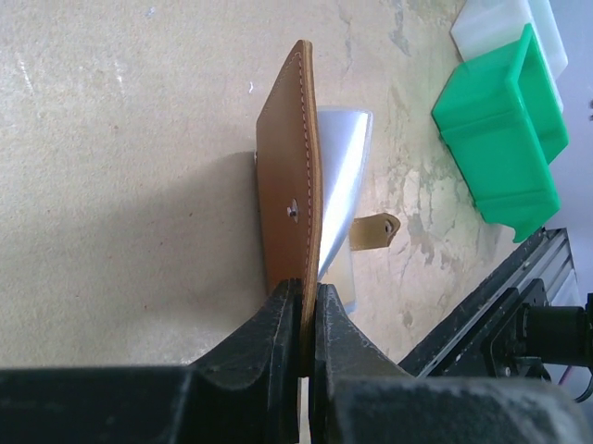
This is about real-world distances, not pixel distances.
- distance between the point at x=180, y=124 and the point at x=396, y=283: 0.191 m.
- measured depth of the point at x=396, y=283: 0.298 m.
- depth of the point at x=532, y=351: 0.411 m.
- true distance the point at x=346, y=354 to the point at x=76, y=104: 0.149 m.
- nearer the camera, the point at x=76, y=104 or the point at x=243, y=55: The point at x=76, y=104.
- dist the point at x=243, y=55 to the point at x=383, y=343: 0.208 m.
